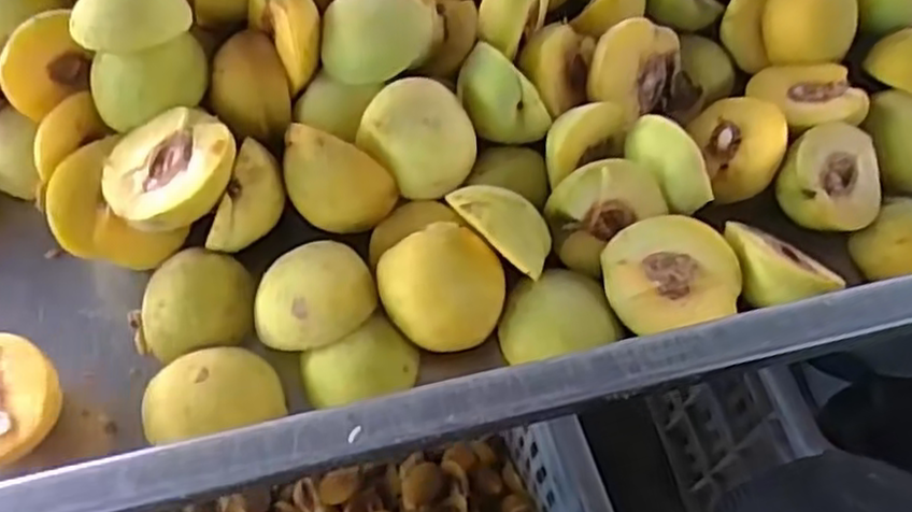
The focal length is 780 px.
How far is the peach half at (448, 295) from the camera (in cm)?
36.7
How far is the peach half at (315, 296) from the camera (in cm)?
36.8
